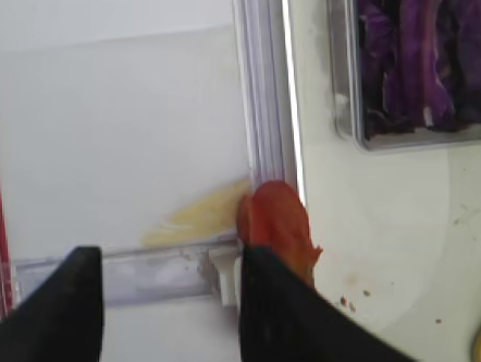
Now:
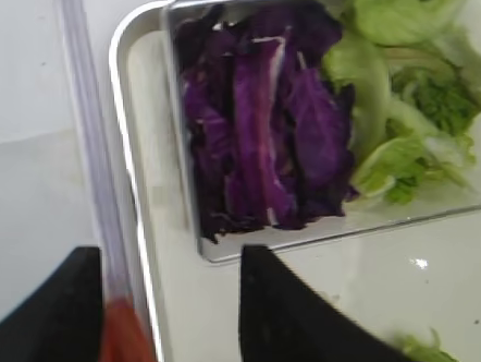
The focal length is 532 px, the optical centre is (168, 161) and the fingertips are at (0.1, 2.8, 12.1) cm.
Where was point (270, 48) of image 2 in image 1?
out of view
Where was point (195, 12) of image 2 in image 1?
out of view
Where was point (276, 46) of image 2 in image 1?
out of view
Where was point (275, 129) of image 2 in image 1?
[440, 29]
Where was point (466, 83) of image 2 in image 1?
out of view
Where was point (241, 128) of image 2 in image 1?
[405, 25]
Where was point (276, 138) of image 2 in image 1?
[439, 38]
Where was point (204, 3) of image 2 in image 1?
out of view
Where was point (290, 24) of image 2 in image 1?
out of view
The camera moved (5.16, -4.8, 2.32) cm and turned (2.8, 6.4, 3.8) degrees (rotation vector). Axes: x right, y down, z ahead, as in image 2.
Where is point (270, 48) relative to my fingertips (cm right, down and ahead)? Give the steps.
In image 1: out of view, so can't triangulate
Estimated depth ≈ 27.9 cm
Right of the camera = (x − centre x) × depth ÷ focal length = (270 − 168) × 27.9 ÷ 532 = 5.3 cm
Down from the camera = (y − centre y) × depth ÷ focal length = (48 − 161) × 27.9 ÷ 532 = -5.9 cm
Offset = (right, down, depth) − fingertips = (5.3, -5.9, 27.9) − (0.1, 2.8, 12.1) = (5.2, -8.7, 15.8) cm
Between the fingers? no
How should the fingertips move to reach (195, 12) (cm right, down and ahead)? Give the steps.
In image 1: out of view, so can't triangulate
Estimated depth ≈ 27.3 cm
Right of the camera = (x − centre x) × depth ÷ focal length = (195 − 168) × 27.3 ÷ 532 = 1.4 cm
Down from the camera = (y − centre y) × depth ÷ focal length = (12 − 161) × 27.3 ÷ 532 = -7.6 cm
Offset = (right, down, depth) − fingertips = (1.4, -7.6, 27.3) − (0.1, 2.8, 12.1) = (1.3, -10.4, 15.2) cm
Between the fingers? no
